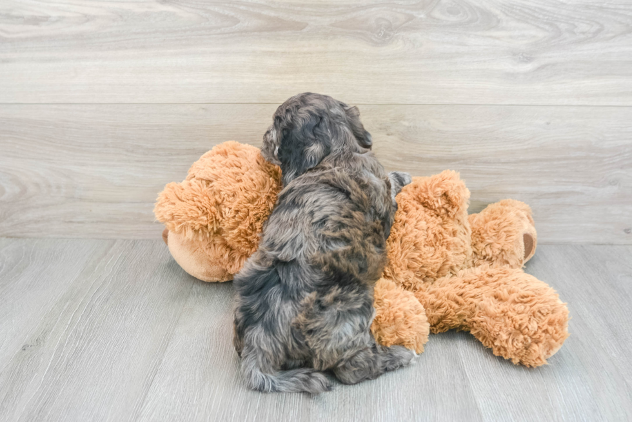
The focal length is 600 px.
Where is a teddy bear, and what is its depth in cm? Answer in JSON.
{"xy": [418, 254], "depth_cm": 64.8}
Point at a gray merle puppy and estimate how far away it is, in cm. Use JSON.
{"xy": [316, 255], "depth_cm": 55.3}
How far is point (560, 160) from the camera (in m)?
0.745
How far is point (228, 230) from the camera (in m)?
0.664
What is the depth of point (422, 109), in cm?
72.2
